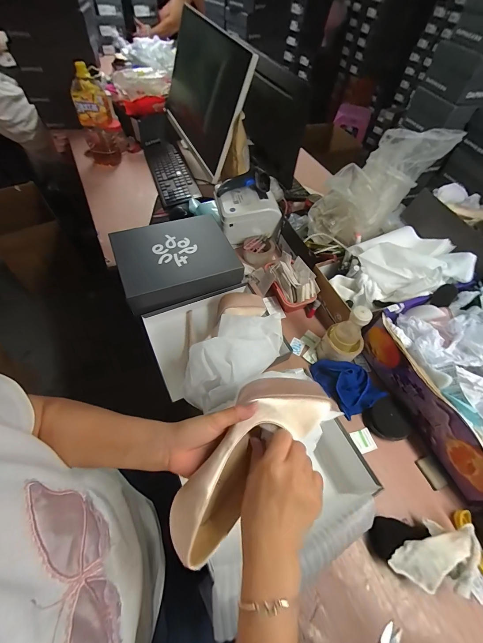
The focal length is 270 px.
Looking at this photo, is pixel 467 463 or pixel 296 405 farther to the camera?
pixel 467 463

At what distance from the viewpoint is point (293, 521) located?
25.3cm

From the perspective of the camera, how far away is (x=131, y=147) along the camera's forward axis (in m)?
1.091

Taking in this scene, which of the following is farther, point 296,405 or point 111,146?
point 111,146

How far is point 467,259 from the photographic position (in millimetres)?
626

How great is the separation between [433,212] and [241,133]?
61.4 centimetres

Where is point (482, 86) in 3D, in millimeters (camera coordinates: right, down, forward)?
(618, -604, 686)

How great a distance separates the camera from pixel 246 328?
59.2 cm

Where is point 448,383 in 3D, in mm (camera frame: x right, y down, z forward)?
(390, 116, 504)

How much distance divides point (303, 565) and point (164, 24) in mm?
2700

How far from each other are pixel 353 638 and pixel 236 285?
70.4 cm

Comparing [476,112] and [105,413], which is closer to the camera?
[105,413]

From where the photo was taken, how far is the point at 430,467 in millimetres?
558

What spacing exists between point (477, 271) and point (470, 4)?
63.6 cm

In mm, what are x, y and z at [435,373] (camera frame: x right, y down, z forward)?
(378, 101, 521)

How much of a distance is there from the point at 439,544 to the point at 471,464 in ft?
0.507

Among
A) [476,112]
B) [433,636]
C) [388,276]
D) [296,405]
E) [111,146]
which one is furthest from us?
[111,146]

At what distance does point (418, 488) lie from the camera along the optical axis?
0.542 m

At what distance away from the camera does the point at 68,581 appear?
23.2 centimetres

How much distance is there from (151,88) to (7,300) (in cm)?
139.3

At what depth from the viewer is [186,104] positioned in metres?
1.045

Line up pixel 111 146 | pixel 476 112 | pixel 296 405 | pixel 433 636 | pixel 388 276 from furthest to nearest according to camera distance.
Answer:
pixel 111 146 → pixel 476 112 → pixel 388 276 → pixel 433 636 → pixel 296 405

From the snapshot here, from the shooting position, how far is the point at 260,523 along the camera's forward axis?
25.6 cm
